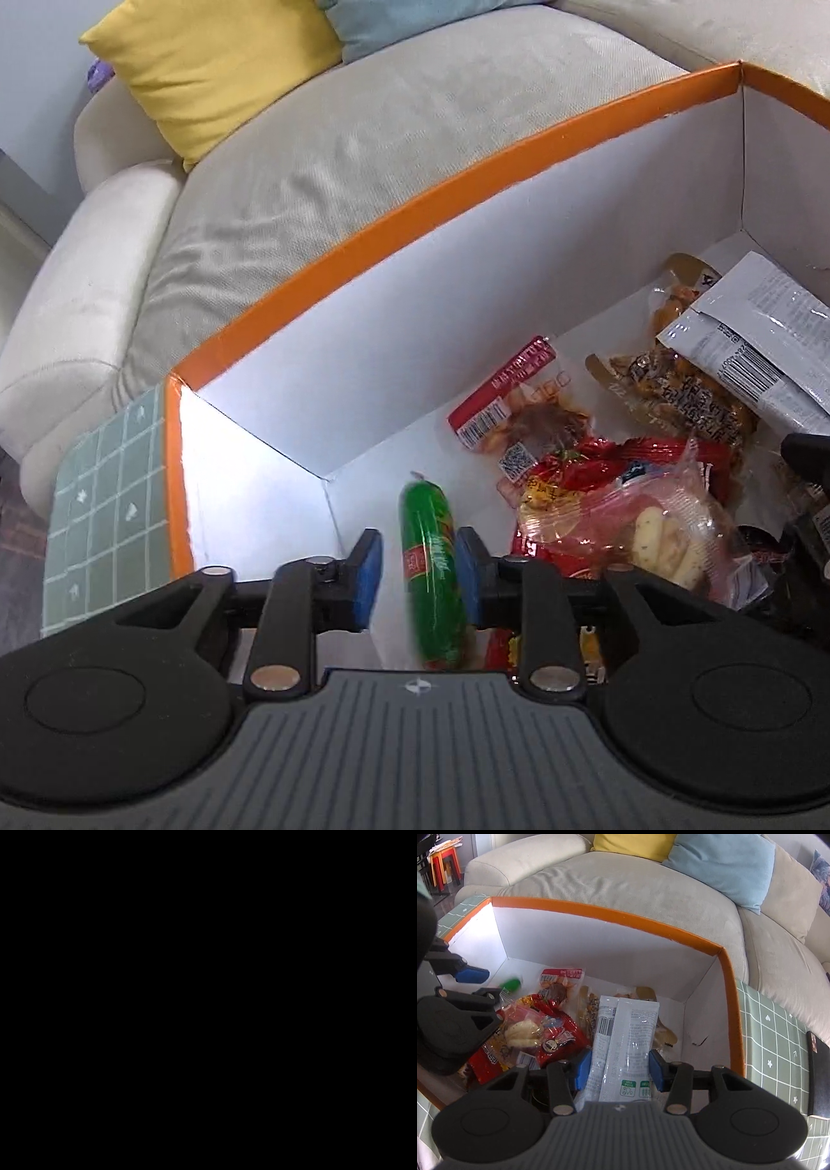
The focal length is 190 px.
<question>If you measured from the camera, would the box seen at (731, 999) or the green checked tablecloth seen at (778, 1041) be closer?</question>
<answer>The box is the nearer one.</answer>
<question>From the camera's point of view, is the white-grey snack packet seen at (624, 1041) more than 6.4 centimeters away? Return a boolean.</question>
<answer>true</answer>
<question>depth of the spot at (631, 938)</question>
<answer>20.2 centimeters, roughly.</answer>
<question>By how much does the camera's distance to the spot at (620, 908) exceed its distance to the spot at (767, 1030)?</question>
<answer>11.4 centimeters behind.</answer>
<question>How far is the white-grey snack packet seen at (624, 1041) located from the box seen at (731, 999)?</question>
<answer>They're about 10.2 centimeters apart.</answer>
